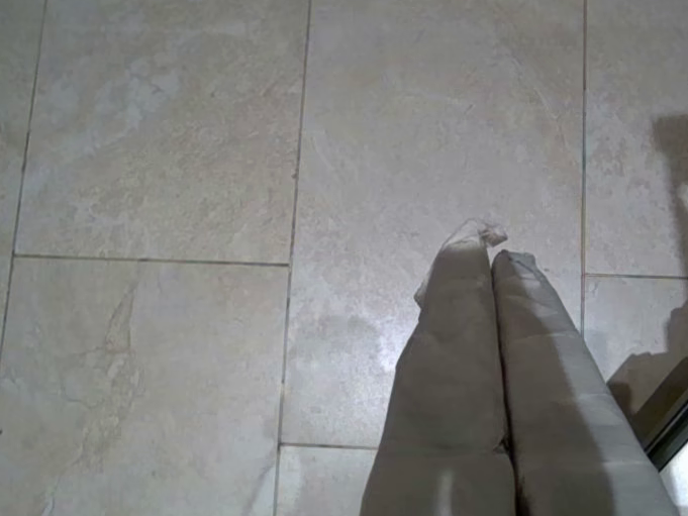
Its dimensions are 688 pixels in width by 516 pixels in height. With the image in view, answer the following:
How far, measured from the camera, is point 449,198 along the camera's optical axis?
81.7 cm

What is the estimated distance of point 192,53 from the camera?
0.915 m

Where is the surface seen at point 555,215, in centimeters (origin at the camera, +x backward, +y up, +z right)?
(-78.9, 5.3, 25.8)

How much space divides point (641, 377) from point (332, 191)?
44.0 cm

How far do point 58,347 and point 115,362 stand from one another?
8.0 cm

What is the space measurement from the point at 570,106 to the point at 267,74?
0.394 m

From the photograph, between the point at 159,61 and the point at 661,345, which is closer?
the point at 661,345

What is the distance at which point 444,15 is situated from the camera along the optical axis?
864 mm

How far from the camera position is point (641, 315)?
747mm

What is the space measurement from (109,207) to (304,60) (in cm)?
31.7

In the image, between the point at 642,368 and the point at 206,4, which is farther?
the point at 206,4

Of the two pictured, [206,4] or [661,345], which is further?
[206,4]

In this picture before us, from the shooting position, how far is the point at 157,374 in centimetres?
84.4

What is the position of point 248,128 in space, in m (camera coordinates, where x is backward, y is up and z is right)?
(-0.882, 0.167, -0.123)

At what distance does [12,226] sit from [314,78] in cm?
43.9

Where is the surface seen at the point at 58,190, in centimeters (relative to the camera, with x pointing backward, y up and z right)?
(-91.3, 8.7, -37.1)

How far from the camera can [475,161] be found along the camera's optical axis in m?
0.820

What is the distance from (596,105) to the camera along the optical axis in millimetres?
806

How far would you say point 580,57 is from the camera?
32.35 inches

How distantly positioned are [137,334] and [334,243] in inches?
10.76

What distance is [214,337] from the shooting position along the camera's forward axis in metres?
0.839
